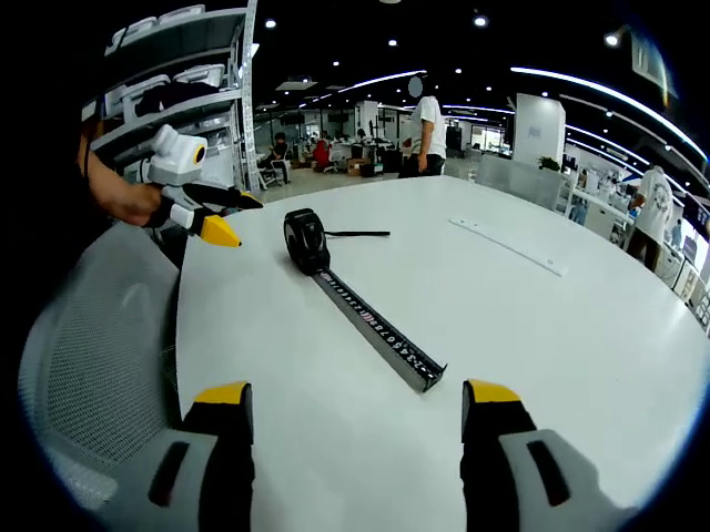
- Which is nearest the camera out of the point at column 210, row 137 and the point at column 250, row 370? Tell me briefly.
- Should be the point at column 250, row 370.
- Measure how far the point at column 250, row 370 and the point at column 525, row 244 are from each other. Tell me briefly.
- ~0.561 metres
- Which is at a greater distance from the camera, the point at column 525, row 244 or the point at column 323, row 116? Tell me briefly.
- The more distant is the point at column 323, row 116.
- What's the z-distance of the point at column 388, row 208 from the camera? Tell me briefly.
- Depth: 0.592 metres.
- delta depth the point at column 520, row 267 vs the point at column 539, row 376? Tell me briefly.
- Approximately 0.177 metres.
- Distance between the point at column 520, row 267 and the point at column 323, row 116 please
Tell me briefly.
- It comes to 6.322 metres.
